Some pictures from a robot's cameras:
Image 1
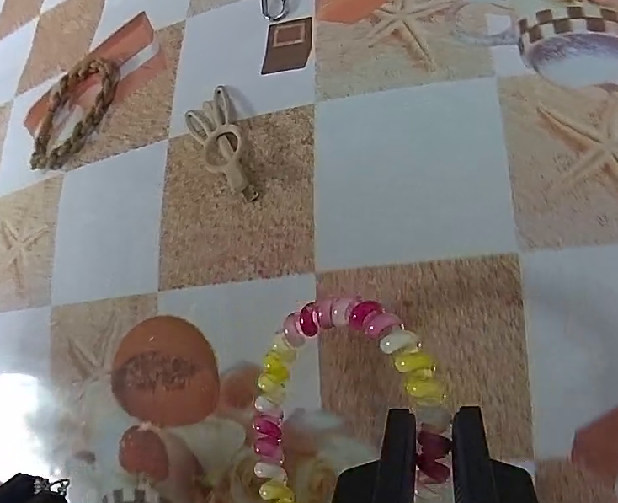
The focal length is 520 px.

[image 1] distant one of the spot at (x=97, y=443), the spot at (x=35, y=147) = spot at (x=35, y=147)
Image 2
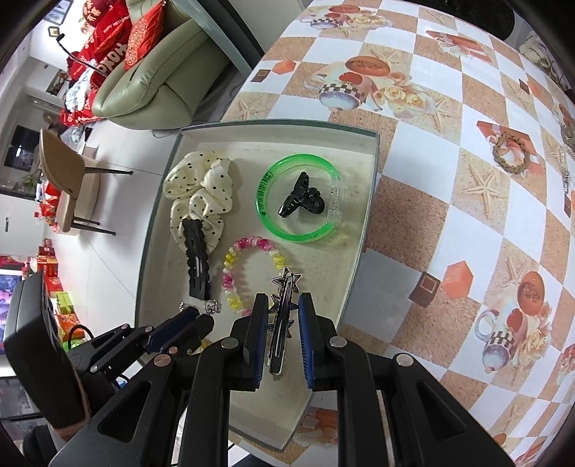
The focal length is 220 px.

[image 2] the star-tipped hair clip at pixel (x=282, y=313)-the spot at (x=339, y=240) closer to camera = star-tipped hair clip at pixel (x=282, y=313)
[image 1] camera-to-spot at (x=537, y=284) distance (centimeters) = 14.7
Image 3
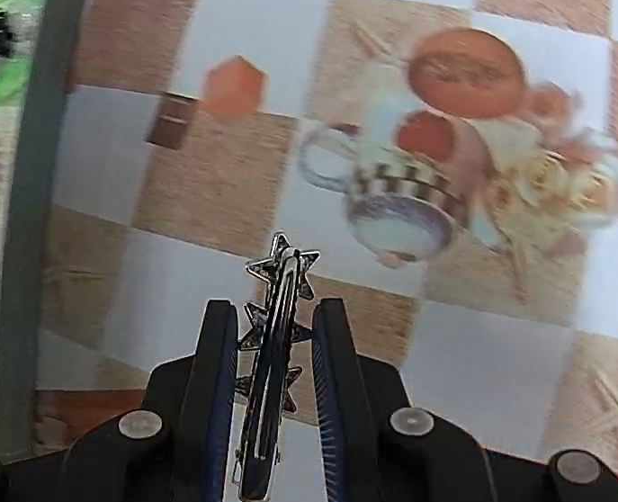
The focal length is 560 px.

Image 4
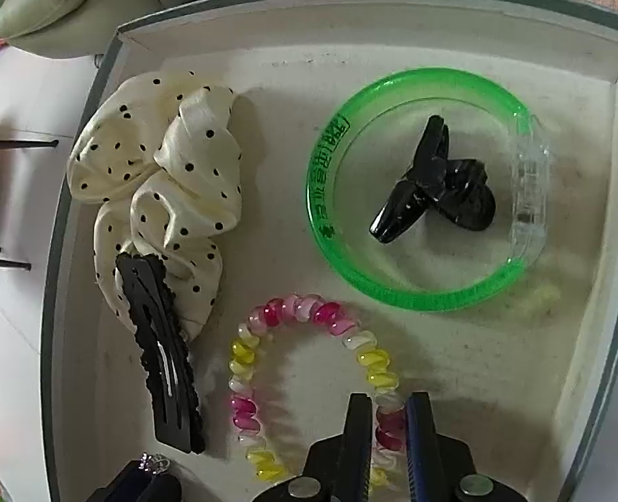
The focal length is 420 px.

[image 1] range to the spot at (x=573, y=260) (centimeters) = 14.4
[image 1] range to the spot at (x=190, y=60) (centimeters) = 22.0
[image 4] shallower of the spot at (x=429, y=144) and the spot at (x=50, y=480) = spot at (x=429, y=144)
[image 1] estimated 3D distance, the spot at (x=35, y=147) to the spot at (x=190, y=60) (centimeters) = 9.7
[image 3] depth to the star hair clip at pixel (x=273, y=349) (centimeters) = 12.1
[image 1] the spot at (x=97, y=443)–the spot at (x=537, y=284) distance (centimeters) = 18.2
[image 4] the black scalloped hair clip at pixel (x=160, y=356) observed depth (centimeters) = 15.0
